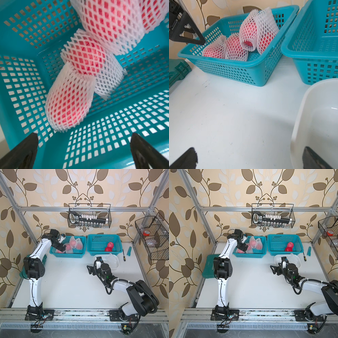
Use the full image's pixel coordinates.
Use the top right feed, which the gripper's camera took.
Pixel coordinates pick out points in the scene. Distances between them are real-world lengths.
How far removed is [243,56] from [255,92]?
0.465ft

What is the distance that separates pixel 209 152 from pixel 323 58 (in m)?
0.267

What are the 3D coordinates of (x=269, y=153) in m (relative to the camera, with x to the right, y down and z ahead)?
(0.027, 0.115, 0.200)

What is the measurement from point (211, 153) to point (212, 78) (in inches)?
9.69

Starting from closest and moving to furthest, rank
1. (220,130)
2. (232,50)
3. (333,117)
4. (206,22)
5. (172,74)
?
(333,117) → (220,130) → (232,50) → (172,74) → (206,22)

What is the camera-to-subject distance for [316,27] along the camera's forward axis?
371mm

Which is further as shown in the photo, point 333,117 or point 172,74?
point 172,74

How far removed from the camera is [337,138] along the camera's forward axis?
0.189m

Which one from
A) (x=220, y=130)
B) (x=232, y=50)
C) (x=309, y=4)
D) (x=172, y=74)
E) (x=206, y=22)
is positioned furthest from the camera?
(x=206, y=22)

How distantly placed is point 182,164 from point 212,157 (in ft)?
0.575

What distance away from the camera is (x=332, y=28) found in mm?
357

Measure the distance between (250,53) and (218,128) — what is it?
0.906ft

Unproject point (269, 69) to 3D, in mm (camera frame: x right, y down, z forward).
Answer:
(40, -35, 300)

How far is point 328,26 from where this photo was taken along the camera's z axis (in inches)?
14.14

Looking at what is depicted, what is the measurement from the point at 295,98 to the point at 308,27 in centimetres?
18.4

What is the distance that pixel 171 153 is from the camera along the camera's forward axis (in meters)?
0.253

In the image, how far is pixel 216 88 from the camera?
0.364 metres

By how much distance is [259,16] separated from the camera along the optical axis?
0.326 m

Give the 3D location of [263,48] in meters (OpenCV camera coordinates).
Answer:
(0.028, -0.101, 0.354)

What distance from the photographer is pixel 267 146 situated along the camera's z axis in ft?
0.687

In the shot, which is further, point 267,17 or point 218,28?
point 218,28

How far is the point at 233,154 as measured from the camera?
21.5 cm

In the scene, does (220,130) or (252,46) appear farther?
(252,46)
